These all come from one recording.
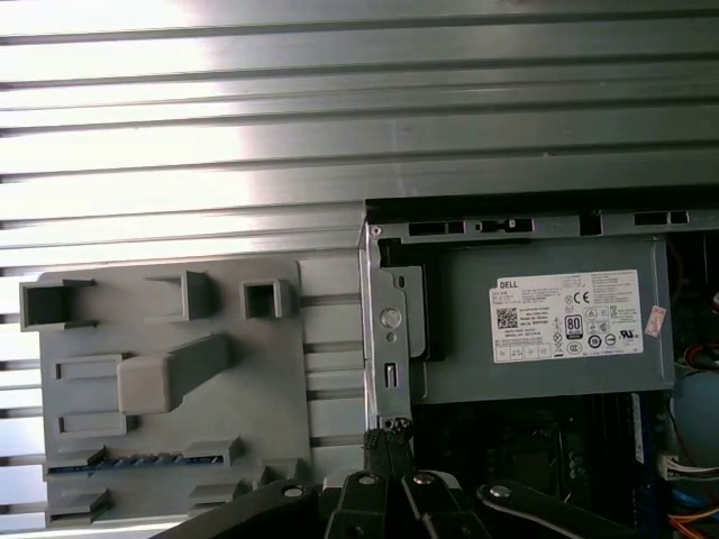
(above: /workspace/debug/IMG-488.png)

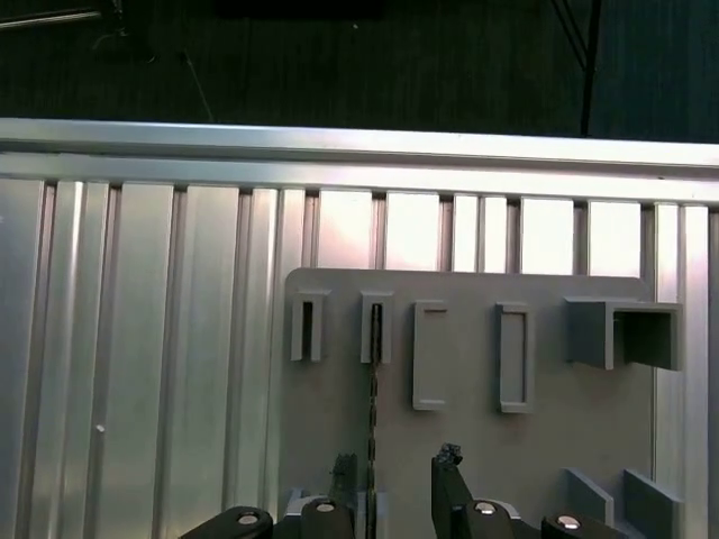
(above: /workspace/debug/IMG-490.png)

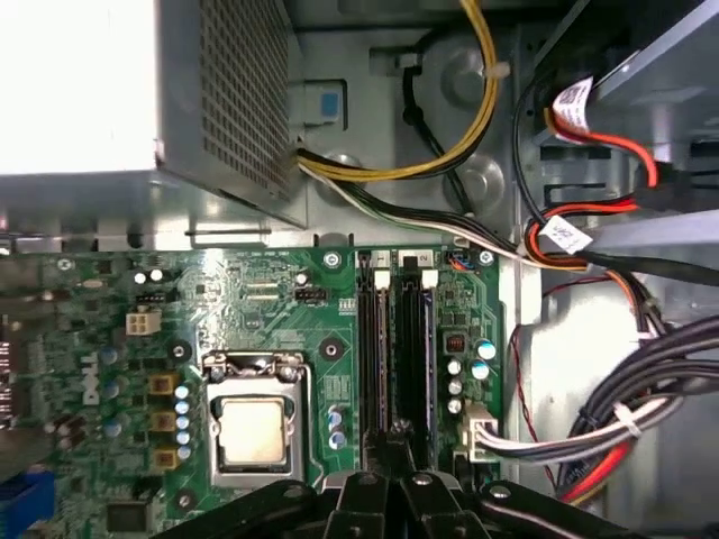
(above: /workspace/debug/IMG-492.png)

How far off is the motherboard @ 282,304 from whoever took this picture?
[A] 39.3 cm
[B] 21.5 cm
B
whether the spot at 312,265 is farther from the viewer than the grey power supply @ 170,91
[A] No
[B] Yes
B
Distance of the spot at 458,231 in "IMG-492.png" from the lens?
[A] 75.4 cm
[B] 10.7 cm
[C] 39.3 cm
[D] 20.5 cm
D
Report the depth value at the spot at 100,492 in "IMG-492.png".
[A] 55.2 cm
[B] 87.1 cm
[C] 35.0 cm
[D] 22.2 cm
D
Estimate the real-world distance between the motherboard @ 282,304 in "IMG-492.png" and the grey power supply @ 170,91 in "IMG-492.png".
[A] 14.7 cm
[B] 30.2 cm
A
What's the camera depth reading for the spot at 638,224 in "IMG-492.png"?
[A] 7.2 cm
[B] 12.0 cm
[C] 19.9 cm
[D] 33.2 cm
B
